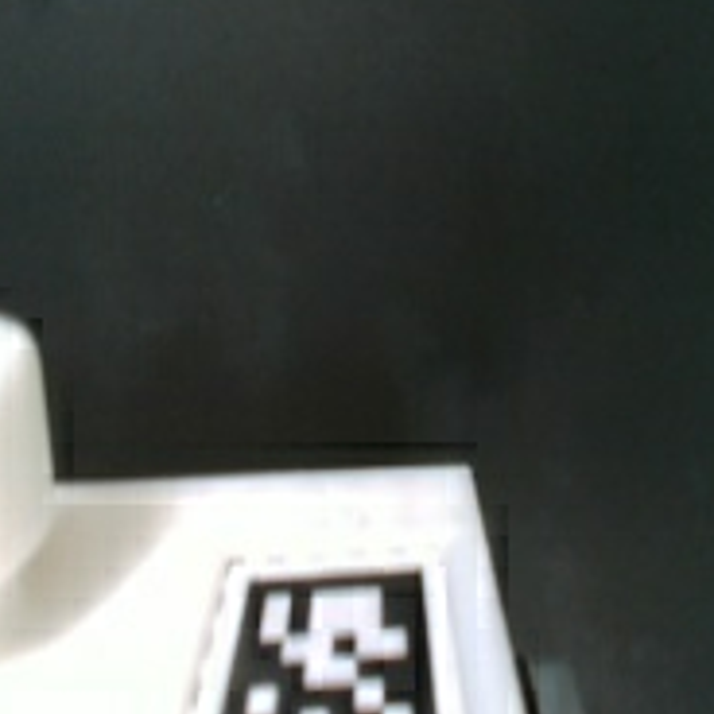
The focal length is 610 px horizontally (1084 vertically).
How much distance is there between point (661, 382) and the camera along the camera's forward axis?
0.362 feet

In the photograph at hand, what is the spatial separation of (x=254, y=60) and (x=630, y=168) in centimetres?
6.6

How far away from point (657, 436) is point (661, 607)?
0.020 metres

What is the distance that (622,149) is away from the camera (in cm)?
10.5

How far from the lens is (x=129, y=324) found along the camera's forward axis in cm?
11.0

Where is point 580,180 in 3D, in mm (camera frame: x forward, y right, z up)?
(106, 39, 17)

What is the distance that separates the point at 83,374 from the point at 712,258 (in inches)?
4.44

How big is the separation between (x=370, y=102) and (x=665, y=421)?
0.208 ft

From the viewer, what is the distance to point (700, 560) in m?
0.114

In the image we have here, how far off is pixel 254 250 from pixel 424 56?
0.115 ft

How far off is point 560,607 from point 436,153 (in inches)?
2.14

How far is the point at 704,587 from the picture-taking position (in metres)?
0.115

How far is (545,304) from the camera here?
0.109 m

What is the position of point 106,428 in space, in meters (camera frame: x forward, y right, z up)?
(0.113, -0.045, -0.007)

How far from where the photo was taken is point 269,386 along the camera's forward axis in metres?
0.111

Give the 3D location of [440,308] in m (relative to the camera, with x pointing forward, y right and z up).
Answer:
(0.109, 0.015, 0.005)

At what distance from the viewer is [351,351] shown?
11.0 centimetres

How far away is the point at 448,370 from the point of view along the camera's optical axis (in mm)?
111
